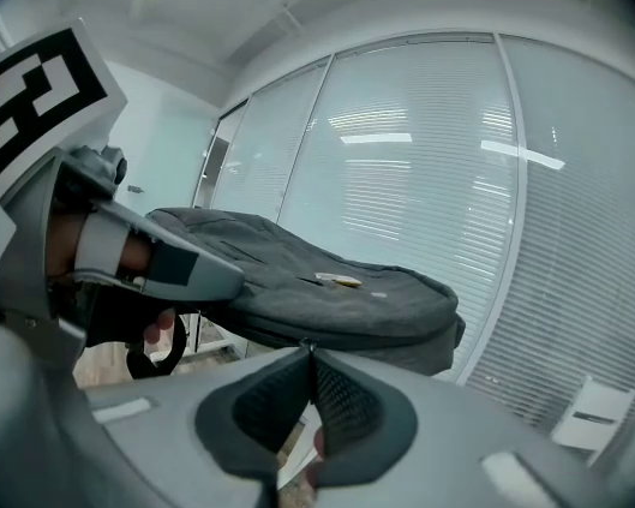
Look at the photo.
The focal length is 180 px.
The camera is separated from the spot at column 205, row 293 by 9.2 cm.
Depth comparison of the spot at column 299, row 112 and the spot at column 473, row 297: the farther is the spot at column 299, row 112.
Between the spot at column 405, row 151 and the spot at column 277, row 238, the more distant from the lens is the spot at column 405, row 151.
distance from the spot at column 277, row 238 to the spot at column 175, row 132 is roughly 289.4 cm
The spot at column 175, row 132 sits 185.9 cm from the camera.
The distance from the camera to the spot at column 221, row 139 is 231.1 cm.
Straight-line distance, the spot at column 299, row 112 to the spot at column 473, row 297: 148.5 cm.
